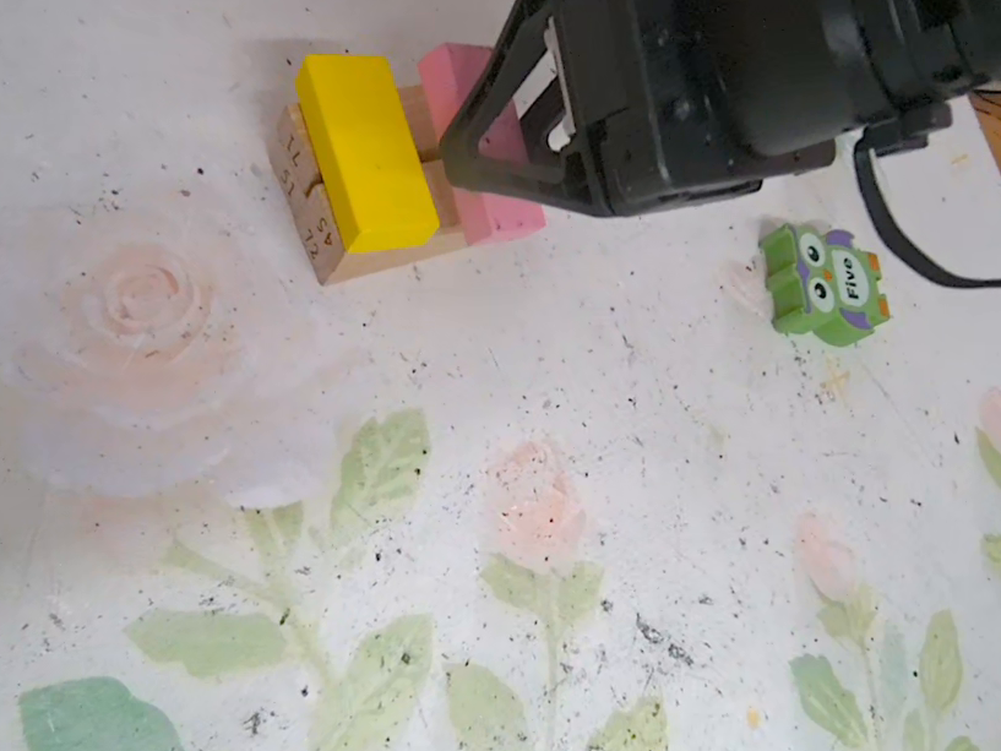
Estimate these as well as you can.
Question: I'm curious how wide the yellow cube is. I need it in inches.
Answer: 1.3 inches or so.

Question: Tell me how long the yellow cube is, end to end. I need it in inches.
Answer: Estimated 2.5 inches.

